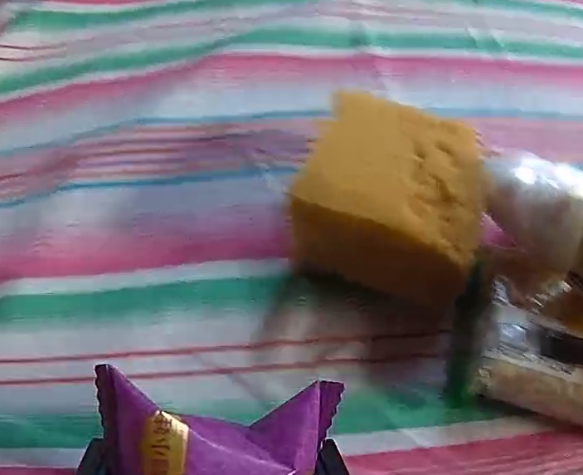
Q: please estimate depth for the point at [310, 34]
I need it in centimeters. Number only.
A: 24.4
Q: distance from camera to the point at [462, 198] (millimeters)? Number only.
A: 156
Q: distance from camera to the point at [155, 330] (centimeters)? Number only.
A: 16.2
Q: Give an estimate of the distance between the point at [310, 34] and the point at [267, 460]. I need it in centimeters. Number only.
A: 20.9
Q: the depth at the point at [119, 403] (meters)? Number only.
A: 0.096
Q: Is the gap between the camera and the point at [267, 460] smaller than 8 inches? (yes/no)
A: yes
